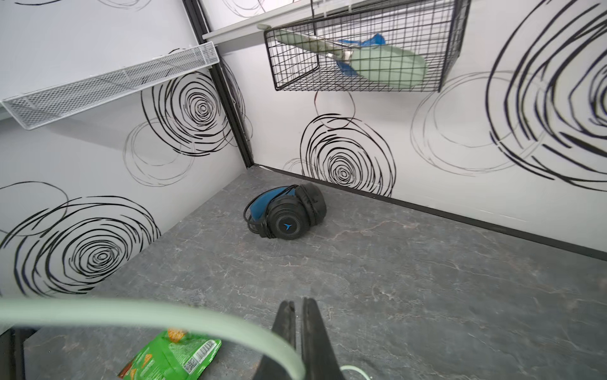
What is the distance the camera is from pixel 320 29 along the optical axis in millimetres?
440

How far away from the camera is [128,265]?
570 millimetres

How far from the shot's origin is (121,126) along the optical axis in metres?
0.572

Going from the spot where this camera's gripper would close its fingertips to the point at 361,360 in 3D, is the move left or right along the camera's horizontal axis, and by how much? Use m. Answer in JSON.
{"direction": "right", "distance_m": 0.098}

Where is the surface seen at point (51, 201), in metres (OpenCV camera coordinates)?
(-0.580, 0.027, 0.500)

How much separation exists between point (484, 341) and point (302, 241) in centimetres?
33.9

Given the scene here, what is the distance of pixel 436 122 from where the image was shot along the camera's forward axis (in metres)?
0.437

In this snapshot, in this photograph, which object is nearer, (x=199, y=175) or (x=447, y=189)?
(x=447, y=189)

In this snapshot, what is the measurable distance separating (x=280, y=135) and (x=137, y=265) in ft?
1.809

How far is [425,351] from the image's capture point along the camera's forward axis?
307mm

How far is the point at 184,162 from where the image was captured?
2.358 ft

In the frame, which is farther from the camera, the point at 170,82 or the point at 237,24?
the point at 170,82

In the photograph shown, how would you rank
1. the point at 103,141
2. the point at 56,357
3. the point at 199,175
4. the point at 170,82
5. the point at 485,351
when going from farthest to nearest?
the point at 199,175 → the point at 170,82 → the point at 103,141 → the point at 56,357 → the point at 485,351

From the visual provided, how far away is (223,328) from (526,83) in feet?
1.659

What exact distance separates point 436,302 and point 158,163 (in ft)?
2.533

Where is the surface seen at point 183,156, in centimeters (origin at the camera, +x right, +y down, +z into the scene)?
(-38.1, -10.3, 71.3)

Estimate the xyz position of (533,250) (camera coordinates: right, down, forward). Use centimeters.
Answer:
(42.7, 10.4, 38.1)

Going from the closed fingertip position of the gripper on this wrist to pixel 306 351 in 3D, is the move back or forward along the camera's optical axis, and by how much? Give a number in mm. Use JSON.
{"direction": "back", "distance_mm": 30}

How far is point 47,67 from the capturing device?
0.454 metres

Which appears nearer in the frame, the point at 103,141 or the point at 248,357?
the point at 248,357

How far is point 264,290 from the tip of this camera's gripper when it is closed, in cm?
37.3

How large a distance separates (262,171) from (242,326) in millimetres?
758

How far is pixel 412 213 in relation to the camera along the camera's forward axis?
504 millimetres

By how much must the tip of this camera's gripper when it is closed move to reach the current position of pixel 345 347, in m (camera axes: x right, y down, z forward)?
(0.077, 0.181, 0.237)

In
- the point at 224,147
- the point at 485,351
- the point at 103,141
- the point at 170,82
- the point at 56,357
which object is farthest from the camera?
the point at 224,147

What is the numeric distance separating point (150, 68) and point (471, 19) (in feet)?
2.260

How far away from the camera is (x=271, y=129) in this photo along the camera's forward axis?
76.1cm
